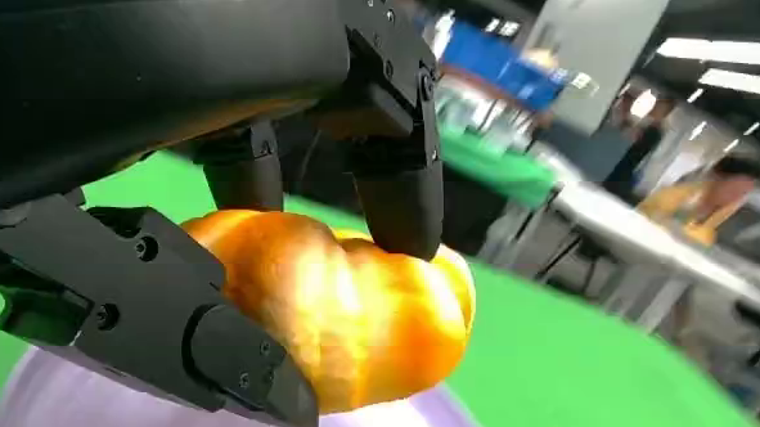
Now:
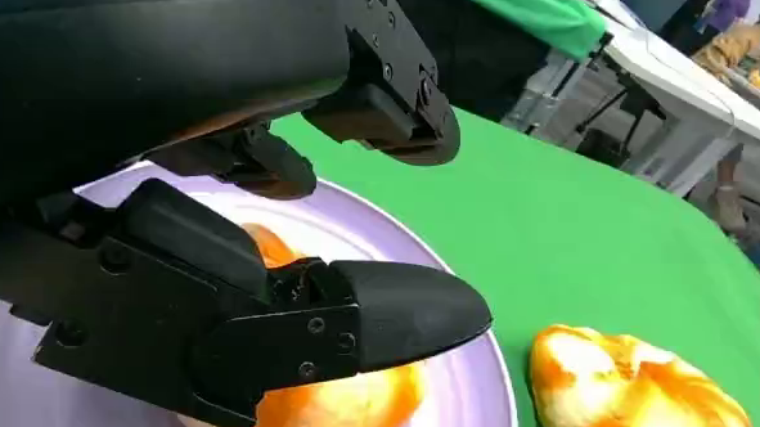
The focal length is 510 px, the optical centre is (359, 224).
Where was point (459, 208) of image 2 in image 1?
hidden
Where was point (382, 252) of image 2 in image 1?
hidden
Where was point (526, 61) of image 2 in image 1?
[487, 210]
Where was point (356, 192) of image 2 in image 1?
hidden
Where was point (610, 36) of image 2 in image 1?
[560, 187]
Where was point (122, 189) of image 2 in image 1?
hidden
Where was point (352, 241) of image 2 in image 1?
hidden
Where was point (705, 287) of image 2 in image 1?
[682, 412]
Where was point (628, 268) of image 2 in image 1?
[606, 392]
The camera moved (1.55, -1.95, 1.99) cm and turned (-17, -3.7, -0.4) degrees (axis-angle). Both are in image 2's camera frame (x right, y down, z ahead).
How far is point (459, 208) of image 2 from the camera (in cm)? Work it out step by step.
Same point in image 1: hidden, so can't triangulate
Depth ≈ 36.2 cm
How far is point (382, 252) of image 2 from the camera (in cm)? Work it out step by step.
Same point in image 1: hidden, so can't triangulate
Depth ≈ 26.9 cm
